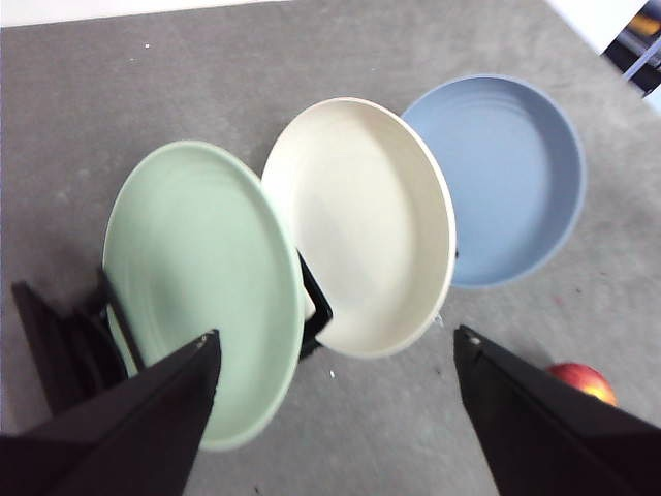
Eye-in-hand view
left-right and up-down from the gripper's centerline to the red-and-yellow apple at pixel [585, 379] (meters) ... right 0.219, then down 0.184
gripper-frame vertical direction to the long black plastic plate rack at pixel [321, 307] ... down
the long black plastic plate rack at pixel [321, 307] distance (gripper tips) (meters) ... 0.240
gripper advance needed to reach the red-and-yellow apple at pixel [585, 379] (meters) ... 0.237
